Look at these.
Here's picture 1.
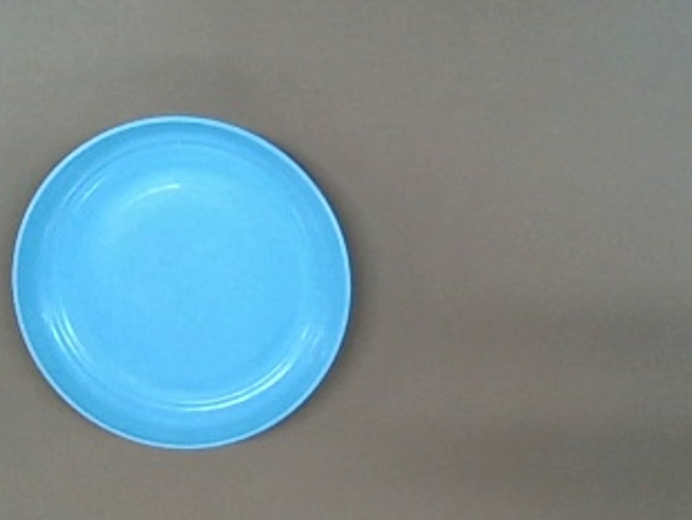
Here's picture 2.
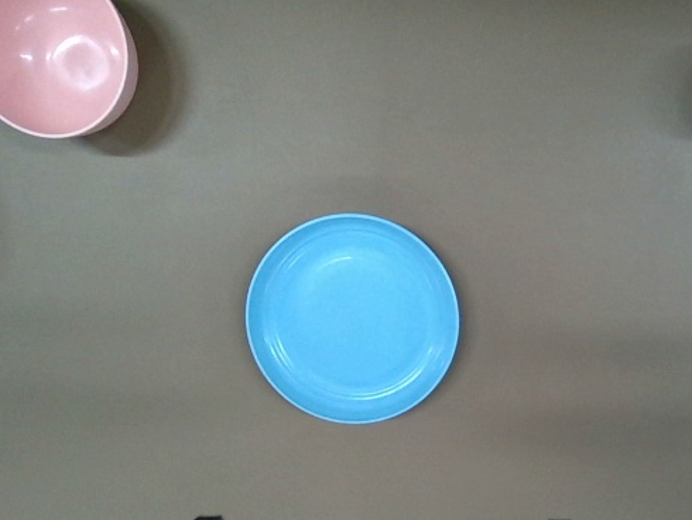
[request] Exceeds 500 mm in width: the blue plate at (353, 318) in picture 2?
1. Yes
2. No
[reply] 2.
